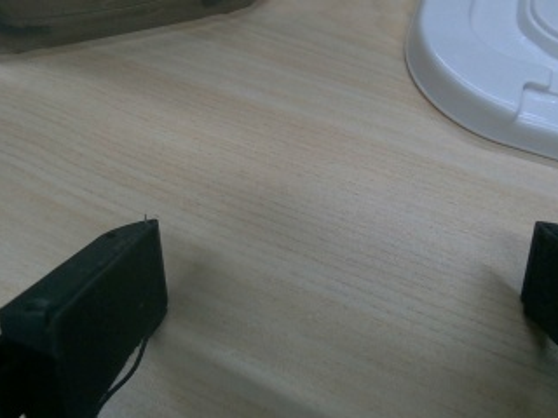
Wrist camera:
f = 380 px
Judging from the image, how far is point (508, 380) from point (368, 389) (centimetres)? Just the number.
=> 3.3
So which is further, point (455, 192) or point (508, 380)?
=> point (455, 192)
How much larger is the depth of point (272, 131) than that of point (368, 389) (centimetres)? Just the number.
=> 3.7
Measure point (272, 131) to point (241, 208), straight line. (in centimetres) Just the number.
=> 2.9
6 centimeters: is point (224, 363) farther than that from the camera? Reply YES or NO.
=> YES
Is point (241, 208) nearer the camera than point (372, 396), or is it the reverse?
=> point (372, 396)
I'm wondering how far point (224, 363) is from point (455, 192). (in centimetres) Just the number.
=> 8.0
